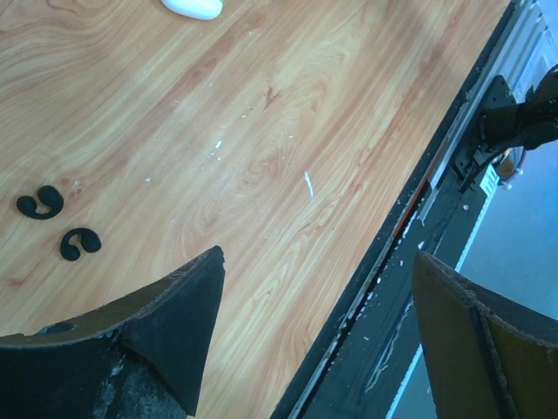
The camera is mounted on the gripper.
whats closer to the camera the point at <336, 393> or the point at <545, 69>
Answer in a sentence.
In the depth comparison of the point at <336, 393> and the point at <545, 69>, the closer one is the point at <336, 393>.

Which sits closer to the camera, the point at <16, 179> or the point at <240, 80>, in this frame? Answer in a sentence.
Depth-wise, of the point at <16, 179> and the point at <240, 80>, the nearer is the point at <16, 179>.

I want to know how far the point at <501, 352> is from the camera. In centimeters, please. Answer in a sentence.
From the viewpoint of this photo, the point at <501, 352> is 7.2 cm away.

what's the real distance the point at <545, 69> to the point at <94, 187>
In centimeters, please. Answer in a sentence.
A string stretched from the point at <545, 69> to the point at <94, 187> would measure 76.9 cm.

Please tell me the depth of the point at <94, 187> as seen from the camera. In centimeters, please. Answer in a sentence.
The camera is separated from the point at <94, 187> by 30.9 cm.

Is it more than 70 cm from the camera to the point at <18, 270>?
No.

